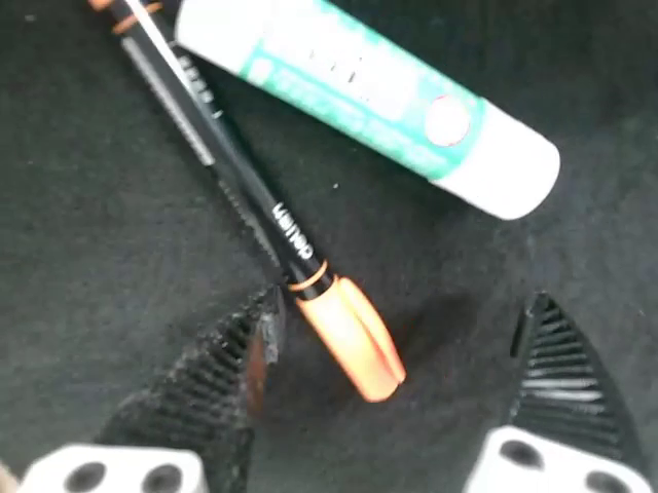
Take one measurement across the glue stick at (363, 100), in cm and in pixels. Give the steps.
True span ≈ 2.1 cm
Opposite edges: (346, 132), (394, 44)
Span in pixels = √((394 − 346)² + (132 − 44)²) = 100 px
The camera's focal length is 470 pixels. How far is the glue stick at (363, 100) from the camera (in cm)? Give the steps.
Depth = focal length × true span ÷ span in pixels = 470 × 2.1 ÷ 100 = 9.9 cm
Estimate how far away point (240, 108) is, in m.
0.11
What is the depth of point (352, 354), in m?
0.13
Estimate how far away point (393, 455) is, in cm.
16.4
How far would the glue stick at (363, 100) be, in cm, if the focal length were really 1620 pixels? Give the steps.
Depth = focal length × true span ÷ span in pixels = 1620 × 2.1 ÷ 100 = 34.0 cm
